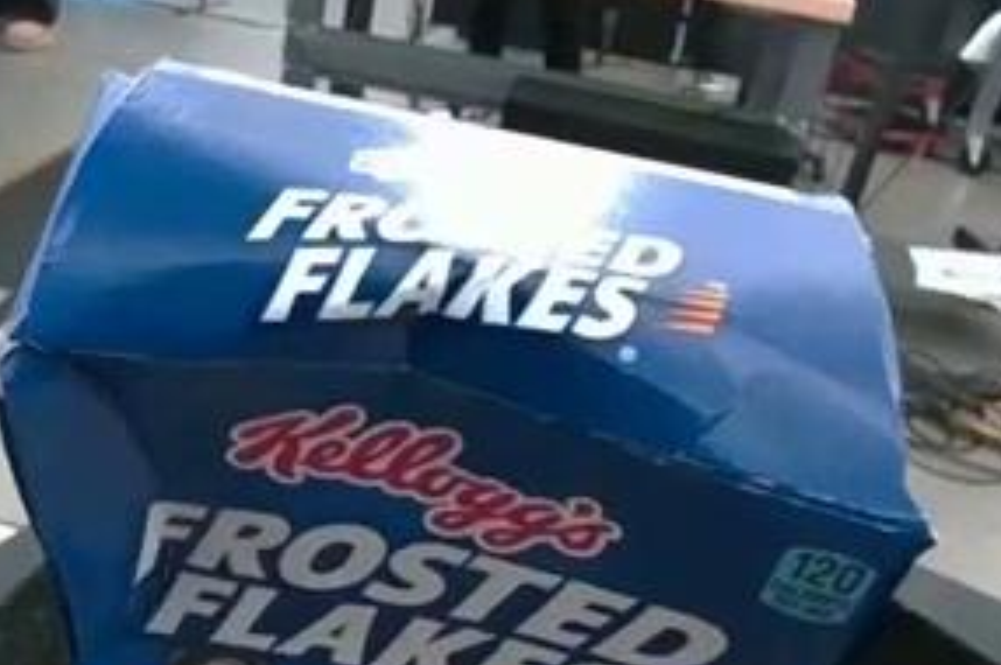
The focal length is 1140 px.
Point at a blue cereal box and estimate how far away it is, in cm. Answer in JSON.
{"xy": [446, 379], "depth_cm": 7.9}
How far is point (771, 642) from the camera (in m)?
0.087
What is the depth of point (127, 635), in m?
0.095
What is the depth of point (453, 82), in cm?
254.7
